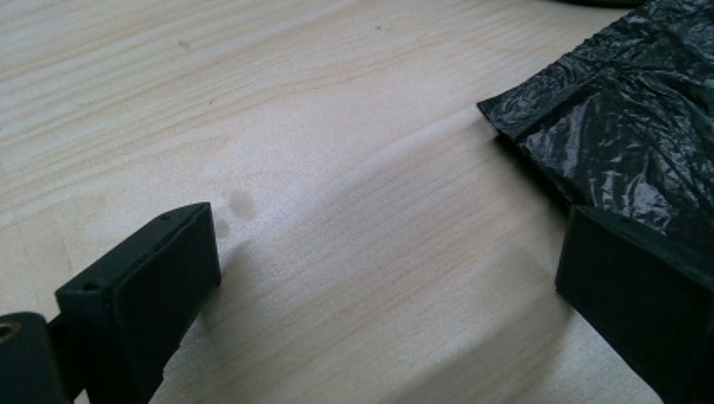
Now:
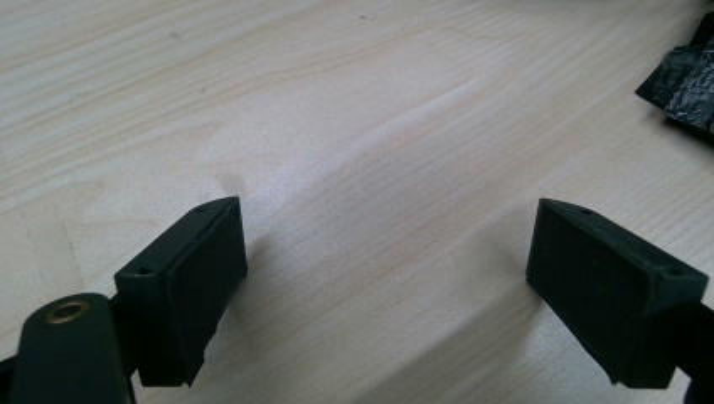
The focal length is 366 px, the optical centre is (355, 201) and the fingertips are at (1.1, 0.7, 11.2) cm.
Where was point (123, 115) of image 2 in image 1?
[128, 127]
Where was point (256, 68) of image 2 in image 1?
[267, 79]
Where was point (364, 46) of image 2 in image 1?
[380, 58]
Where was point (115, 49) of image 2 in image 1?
[122, 58]
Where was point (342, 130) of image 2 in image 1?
[357, 146]
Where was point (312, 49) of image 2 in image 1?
[325, 60]
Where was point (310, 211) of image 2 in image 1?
[322, 232]
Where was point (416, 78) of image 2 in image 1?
[435, 92]
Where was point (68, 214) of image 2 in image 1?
[67, 231]
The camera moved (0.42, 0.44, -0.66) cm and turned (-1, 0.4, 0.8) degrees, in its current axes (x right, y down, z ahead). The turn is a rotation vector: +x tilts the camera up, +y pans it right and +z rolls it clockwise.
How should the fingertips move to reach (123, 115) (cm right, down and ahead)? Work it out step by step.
Same point in image 1: (128, 127)
Lens distortion: small
Corrected for the turn = (128, 127) rotated by (1, -0.4, -0.8) degrees = (123, 123)
Shift in y = 123 - 115 = 8 px, too small to triangulate
Estimated depth ≈ 13.3 cm
Right of the camera = (x - centre x) × depth / focal length = (123 - 355) × 13.3 / 366 = -8.4 cm
Down from the camera = (y - centre y) × depth / focal length = (115 - 201) × 13.3 / 366 = -3.1 cm
From the fingertips = (right, down, depth) - fingertips = (-8.4, -3.1, 13.3) - (1.1, 0.7, 11.2) = (-9.5, -3.8, 2.1) cm
Between the fingers? no
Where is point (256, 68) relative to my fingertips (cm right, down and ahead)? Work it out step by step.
Same point in image 1: (267, 79)
Lens distortion: small
Corrected for the turn = (267, 79) rotated by (1, -0.4, -0.8) degrees = (262, 73)
Shift in x = 262 - 256 = 6 px, too small to triangulate
Estimated depth ≈ 14.0 cm
Right of the camera = (x - centre x) × depth / focal length = (256 - 355) × 14.0 / 366 = -3.8 cm
Down from the camera = (y - centre y) × depth / focal length = (68 - 201) × 14.0 / 366 = -5.1 cm
From the fingertips = (right, down, depth) - fingertips = (-3.8, -5.1, 14.0) - (1.1, 0.7, 11.2) = (-4.9, -5.8, 2.8) cm
Between the fingers? no
